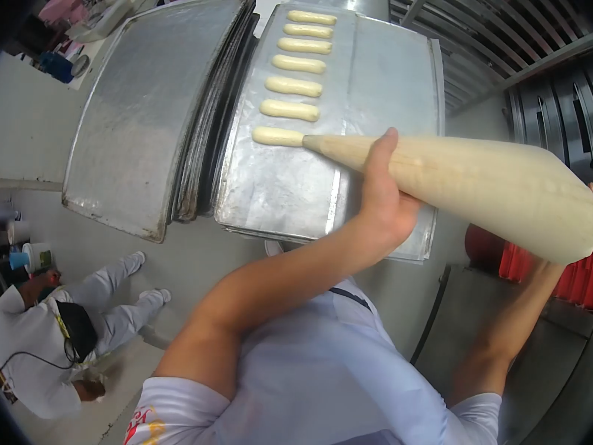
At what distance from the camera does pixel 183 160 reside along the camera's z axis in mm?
290

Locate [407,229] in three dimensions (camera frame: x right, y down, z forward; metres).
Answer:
(0.126, 0.007, 0.239)

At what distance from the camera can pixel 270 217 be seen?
1.083 ft

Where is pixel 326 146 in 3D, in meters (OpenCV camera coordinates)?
(0.038, -0.098, 0.283)

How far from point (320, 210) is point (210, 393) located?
26.9 centimetres

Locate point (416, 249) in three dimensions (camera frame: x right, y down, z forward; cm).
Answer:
(18.5, 4.2, 31.6)

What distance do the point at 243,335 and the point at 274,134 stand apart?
0.28 meters

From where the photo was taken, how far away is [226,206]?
1.041 feet

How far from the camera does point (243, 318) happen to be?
10.59 inches

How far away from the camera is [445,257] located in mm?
1357

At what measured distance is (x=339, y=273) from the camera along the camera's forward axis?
254 mm

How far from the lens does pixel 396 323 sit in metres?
1.34

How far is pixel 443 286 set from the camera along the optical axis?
132.5 centimetres

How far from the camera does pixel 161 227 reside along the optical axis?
0.889 ft
